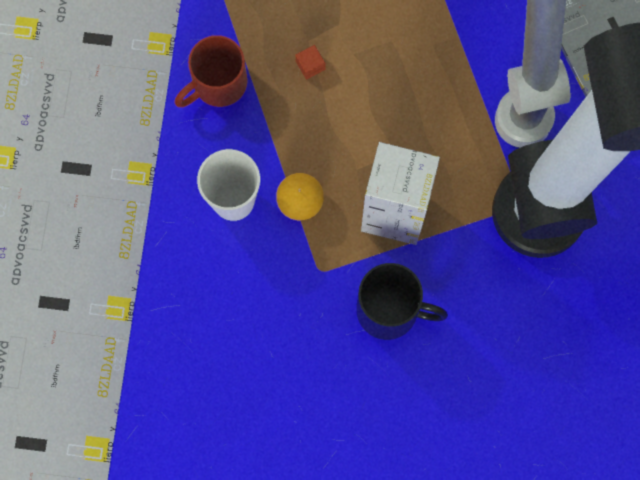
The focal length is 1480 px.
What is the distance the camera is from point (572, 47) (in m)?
2.020

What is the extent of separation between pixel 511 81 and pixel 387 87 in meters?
0.214

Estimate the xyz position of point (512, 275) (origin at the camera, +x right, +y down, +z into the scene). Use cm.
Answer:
(25.5, 4.7, 196.3)

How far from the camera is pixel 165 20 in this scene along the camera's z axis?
2.745 meters

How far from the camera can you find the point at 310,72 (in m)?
2.001

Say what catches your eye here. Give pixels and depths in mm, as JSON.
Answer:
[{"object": "block", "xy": [310, 62], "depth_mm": 1995}, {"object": "mug", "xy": [393, 302], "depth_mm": 1951}]

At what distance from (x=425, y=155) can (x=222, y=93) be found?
319 millimetres

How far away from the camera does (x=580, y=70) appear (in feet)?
6.603

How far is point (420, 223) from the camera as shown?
72.86 inches

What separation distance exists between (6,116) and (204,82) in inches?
31.61

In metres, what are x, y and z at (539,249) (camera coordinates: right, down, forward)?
(0.286, 0.012, 1.934)

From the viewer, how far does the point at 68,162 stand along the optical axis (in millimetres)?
2686

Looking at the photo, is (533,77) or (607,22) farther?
(607,22)

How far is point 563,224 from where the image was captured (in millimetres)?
1825

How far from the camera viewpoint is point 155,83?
8.919 ft

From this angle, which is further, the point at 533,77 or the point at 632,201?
the point at 632,201

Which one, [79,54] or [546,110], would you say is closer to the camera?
[546,110]

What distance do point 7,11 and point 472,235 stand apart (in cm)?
117.7
